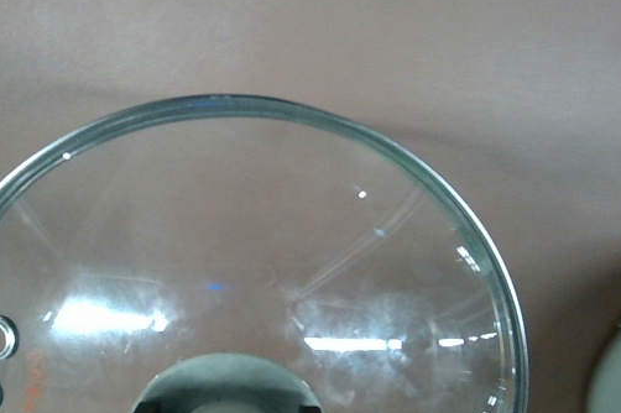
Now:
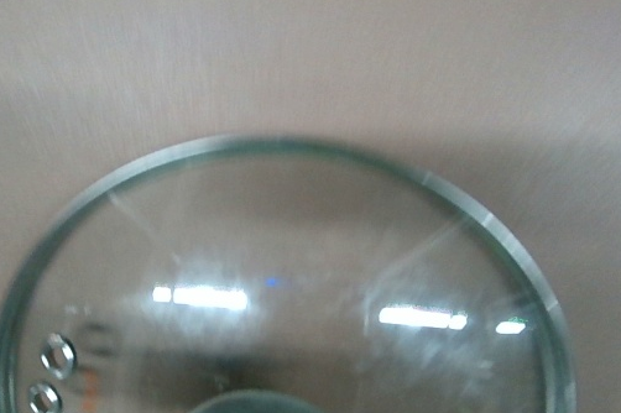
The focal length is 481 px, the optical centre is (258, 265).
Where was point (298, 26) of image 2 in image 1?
[113, 43]
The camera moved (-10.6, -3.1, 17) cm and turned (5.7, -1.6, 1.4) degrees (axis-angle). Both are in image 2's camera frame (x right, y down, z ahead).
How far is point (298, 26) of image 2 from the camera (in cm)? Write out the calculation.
In image 1: (113, 43)
Lens distortion: small
Without the rotation = (113, 43) rotated by (-5.7, 1.6, -1.4) degrees = (128, 103)
Shift in x = 128 - 298 = -170 px
Pixels from centre = 128 - 258 = -130 px
Depth = (focal length × move right - pixels from centre × move ahead) / shift = (481 × (-10.6) - (-130) × 17) / (-170) = (-5098.6 - (-2210)) / (-170) = -2888.6 / (-170) = 17.0 cm
